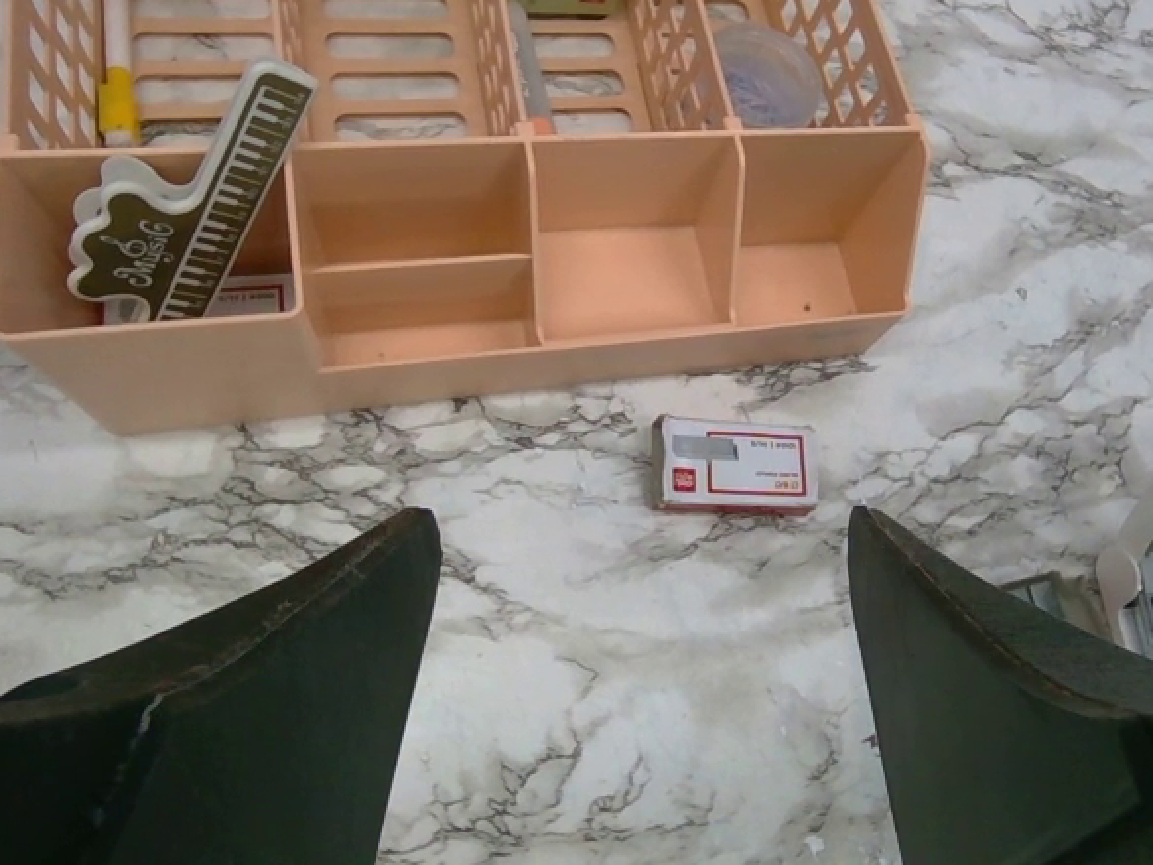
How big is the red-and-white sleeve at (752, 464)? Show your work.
Real size ≈ 6.9 cm
Opposite edges: (654, 462), (814, 466)
Size in the image = √((814 − 654)² + (466 − 462)²) = 160 px
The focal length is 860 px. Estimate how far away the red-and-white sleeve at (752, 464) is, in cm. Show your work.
Depth = focal length × real size ÷ size in the image = 860 × 6.9 ÷ 160 = 37.1 cm
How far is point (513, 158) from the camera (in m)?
0.306
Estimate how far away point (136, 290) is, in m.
0.277
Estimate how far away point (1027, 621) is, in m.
0.093
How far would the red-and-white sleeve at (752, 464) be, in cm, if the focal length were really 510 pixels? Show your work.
Depth = focal length × real size ÷ size in the image = 510 × 6.9 ÷ 160 = 22.0 cm
